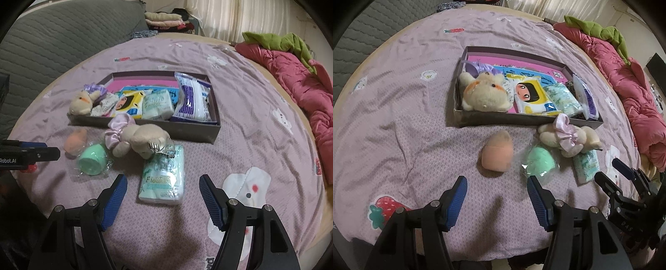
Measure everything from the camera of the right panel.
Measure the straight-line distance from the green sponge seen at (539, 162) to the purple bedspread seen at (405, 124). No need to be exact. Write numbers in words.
Nineteen centimetres
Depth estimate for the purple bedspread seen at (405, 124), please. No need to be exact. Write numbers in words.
Fifteen centimetres
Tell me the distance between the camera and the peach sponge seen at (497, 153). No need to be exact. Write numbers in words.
Fifteen centimetres
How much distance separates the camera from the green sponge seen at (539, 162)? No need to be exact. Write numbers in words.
Fifteen centimetres
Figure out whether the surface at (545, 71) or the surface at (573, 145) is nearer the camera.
The surface at (573, 145)
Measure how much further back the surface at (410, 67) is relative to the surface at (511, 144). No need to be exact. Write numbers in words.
Four centimetres
